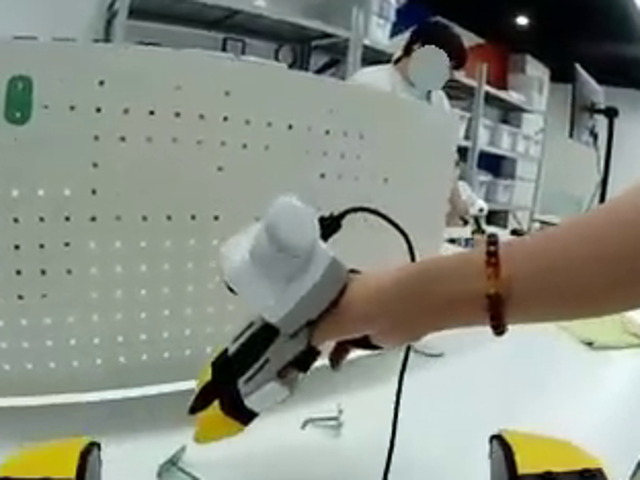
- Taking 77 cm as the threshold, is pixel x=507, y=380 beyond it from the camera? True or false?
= False
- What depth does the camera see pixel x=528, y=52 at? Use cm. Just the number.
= 478.0
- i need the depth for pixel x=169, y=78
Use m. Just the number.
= 0.382
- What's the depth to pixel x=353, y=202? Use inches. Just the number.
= 21.6
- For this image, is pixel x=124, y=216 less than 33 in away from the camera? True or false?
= True
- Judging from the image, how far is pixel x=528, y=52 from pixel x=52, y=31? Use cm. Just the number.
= 524.4
